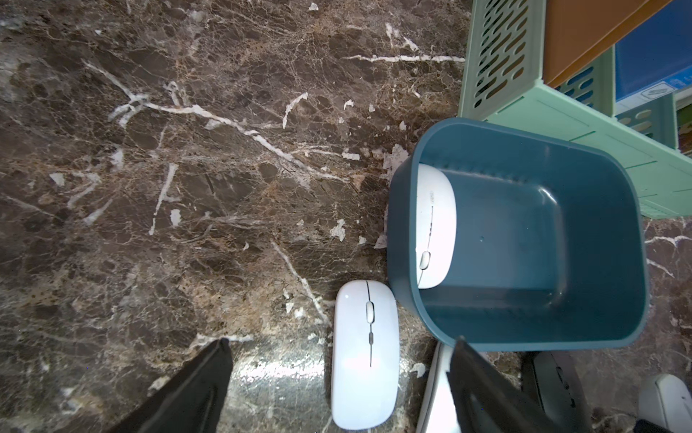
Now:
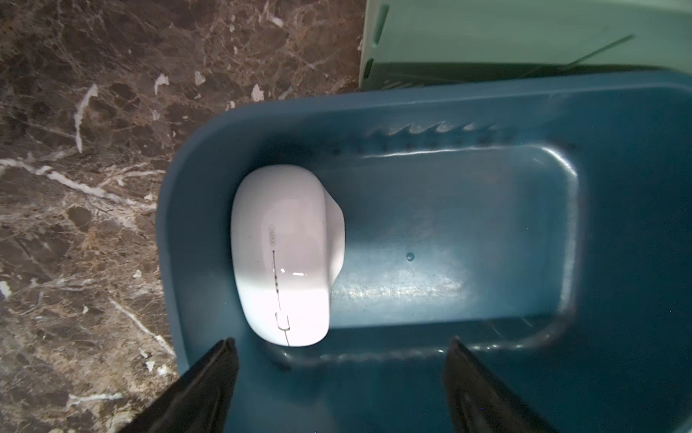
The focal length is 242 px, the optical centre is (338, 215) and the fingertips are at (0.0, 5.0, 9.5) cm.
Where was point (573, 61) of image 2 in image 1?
[569, 139]
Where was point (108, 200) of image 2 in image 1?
[293, 164]
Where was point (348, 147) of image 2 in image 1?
[453, 164]
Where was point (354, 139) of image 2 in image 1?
[460, 159]
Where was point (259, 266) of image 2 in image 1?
[422, 215]
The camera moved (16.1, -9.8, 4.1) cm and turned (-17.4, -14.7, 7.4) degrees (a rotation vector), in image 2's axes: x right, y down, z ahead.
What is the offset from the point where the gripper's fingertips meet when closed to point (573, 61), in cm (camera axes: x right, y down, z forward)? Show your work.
Match in image 1: (569, 139)
Lens distortion: small
With the camera's turn undone = (569, 139) rotated by (17.4, 14.7, -7.4) degrees = (796, -74)
Parallax in x = 796 - 573 = 223 px
Pixels from centre = 796 - 338 = 458 px
Depth = (focal length * move right - pixels from centre * move ahead) / parallax = (242 * 16.1 - 458 * 4.1) / 223 = (3896.2 - 1877.8) / 223 = 2018.4 / 223 = 9.1 cm
Right of the camera ~ 8.8 cm
Down from the camera ~ -5.4 cm
From the fingertips = (right, down, depth) - fingertips = (8.8, -5.4, 9.1) - (0.0, 5.0, 9.5) = (8.8, -10.4, -0.4) cm
Between the fingers? no
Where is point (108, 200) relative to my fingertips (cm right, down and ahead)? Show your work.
Match in image 1: (293, 164)
Lens distortion: small
With the camera's turn undone = (293, 164) rotated by (17.4, 14.7, -7.4) degrees = (342, 84)
Parallax in x = 342 - 108 = 234 px
Pixels from centre = 342 - 338 = 4 px
Depth = (focal length * move right - pixels from centre * move ahead) / parallax = (242 * 16.1 - 4 * 4.1) / 234 = (3896.2 - 16.4) / 234 = 3879.8 / 234 = 16.6 cm
Right of the camera = (x - centre x) * depth / focal length = (108 - 338) * 16.6 / 242 = -15.8 cm
Down from the camera = (y - centre y) * depth / focal length = (200 - 215) * 16.6 / 242 = -1.0 cm
From the fingertips = (right, down, depth) - fingertips = (-15.8, -1.0, 16.6) - (0.0, 5.0, 9.5) = (-15.8, -6.0, 7.1) cm
Between the fingers? no
